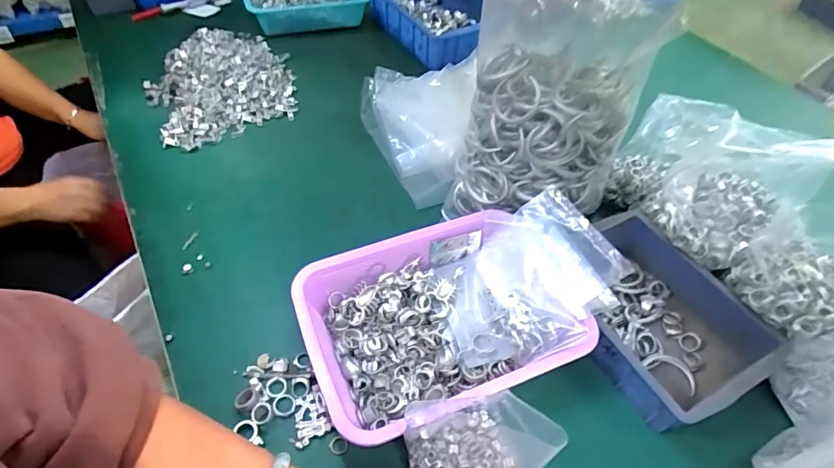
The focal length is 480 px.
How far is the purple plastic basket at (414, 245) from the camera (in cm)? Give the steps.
Endpoints: (331, 422), (593, 318)
Real size ≈ 33.3 cm
Apparent size = sqrt((593 - 331)^2 + (422 - 318)^2) = 282 px
Distance from the camera = focal length * real size / apparent size = 480 * 33.3 / 282 = 56.7 cm
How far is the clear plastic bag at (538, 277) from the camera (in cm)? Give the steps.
Endpoints: (459, 362), (611, 244)
Real size ≈ 23.4 cm
Apparent size = sqrt((611 - 459)^2 + (362 - 244)^2) = 192 px
Distance from the camera = focal length * real size / apparent size = 480 * 23.4 / 192 = 58.5 cm
